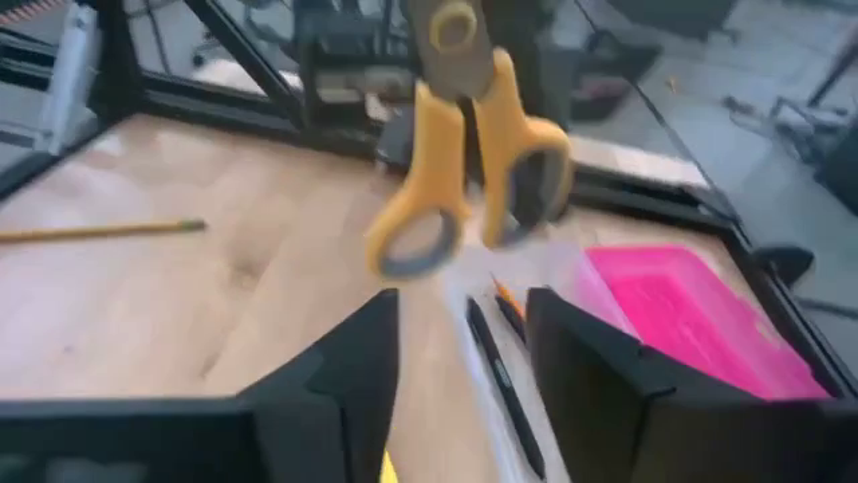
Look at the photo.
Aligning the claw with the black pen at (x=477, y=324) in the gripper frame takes 29 millimeters to the right and 132 millimeters down.
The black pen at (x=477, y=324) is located 248 millimeters from the end effector's fingertips.
